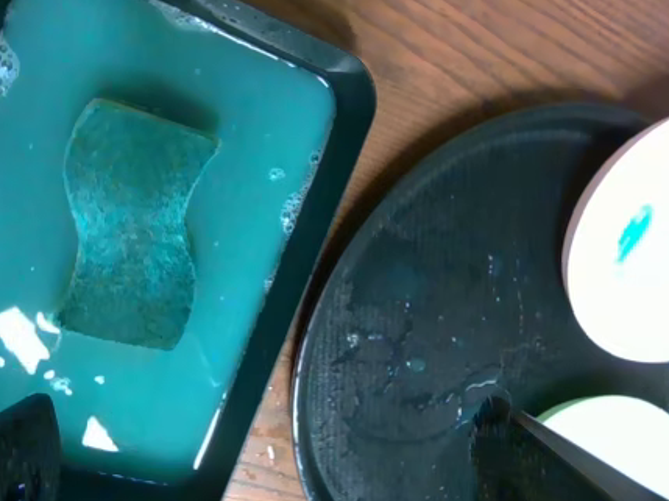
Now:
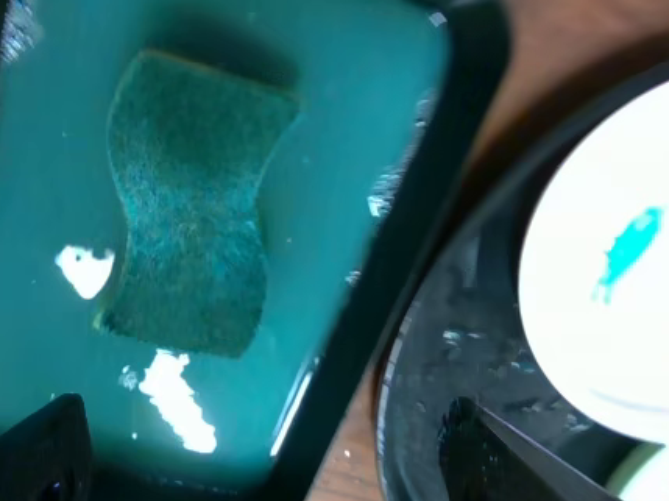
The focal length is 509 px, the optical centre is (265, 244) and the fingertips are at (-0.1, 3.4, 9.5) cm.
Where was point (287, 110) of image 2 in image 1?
[208, 146]
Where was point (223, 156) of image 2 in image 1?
[158, 181]
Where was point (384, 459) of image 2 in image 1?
[300, 451]
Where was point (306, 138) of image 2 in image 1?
[225, 168]
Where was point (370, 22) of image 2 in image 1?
[273, 81]
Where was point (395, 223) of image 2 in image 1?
[297, 240]
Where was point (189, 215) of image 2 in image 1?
[130, 227]
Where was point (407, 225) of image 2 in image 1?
[307, 239]
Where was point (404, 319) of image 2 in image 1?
[311, 318]
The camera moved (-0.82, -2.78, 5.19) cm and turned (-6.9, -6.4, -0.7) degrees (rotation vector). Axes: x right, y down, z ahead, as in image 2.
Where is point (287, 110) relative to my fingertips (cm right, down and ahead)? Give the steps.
In image 1: (208, 146)
Lens distortion: small
With the camera's turn undone = (208, 146) rotated by (6.9, 6.4, 0.7) degrees = (266, 81)
Parallax in y = 81 - 110 = -29 px
Pixels from centre = 81 - 244 = -163 px
Depth = (focal length · move down - pixels from centre · move ahead) / parallax = (509 · (-2.78) - (-163) · 5.19) / (-29) = (-1415.02 - (-845.97)) / (-29) = -569.05 / (-29) = 19.6 cm
Right of the camera = (x - centre x) · depth / focal length = (287 - 265) · 19.6 / 509 = 0.8 cm
Down from the camera = (y - centre y) · depth / focal length = (110 - 244) · 19.6 / 509 = -5.2 cm
Offset = (right, down, depth) - fingertips = (0.8, -5.2, 19.6) - (-0.1, 3.4, 9.5) = (0.9, -8.6, 10.1) cm
If I closed now, would that point be between the fingertips? no
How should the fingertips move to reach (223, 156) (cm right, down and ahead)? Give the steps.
In image 1: (158, 181)
Lens distortion: small
With the camera's turn undone = (158, 181) rotated by (6.9, 6.4, 0.7) degrees = (216, 118)
Parallax in y = 118 - 156 = -38 px
Pixels from centre = 118 - 244 = -126 px
Depth = (focal length · move down - pixels from centre · move ahead) / parallax = (509 · (-2.78) - (-126) · 5.19) / (-38) = (-1415.02 - (-653.94)) / (-38) = -761.08 / (-38) = 20.0 cm
Right of the camera = (x - centre x) · depth / focal length = (223 - 265) · 20.0 / 509 = -1.7 cm
Down from the camera = (y - centre y) · depth / focal length = (156 - 244) · 20.0 / 509 = -3.5 cm
Offset = (right, down, depth) - fingertips = (-1.7, -3.5, 20.0) - (-0.1, 3.4, 9.5) = (-1.6, -6.9, 10.5) cm
If I closed now, would that point be between the fingertips? no
